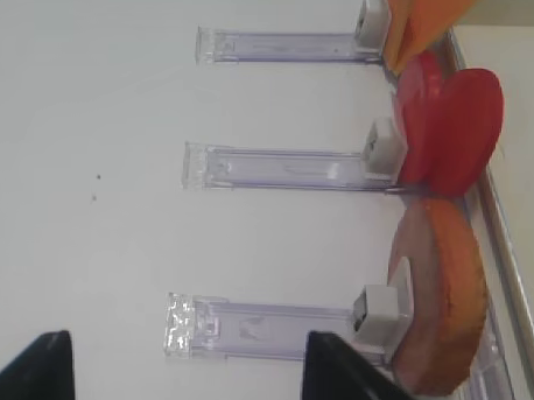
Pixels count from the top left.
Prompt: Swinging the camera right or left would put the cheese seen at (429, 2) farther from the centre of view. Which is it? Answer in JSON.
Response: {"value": "left"}

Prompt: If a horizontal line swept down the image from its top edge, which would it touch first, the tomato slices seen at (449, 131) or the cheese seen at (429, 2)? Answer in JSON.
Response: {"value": "the cheese"}

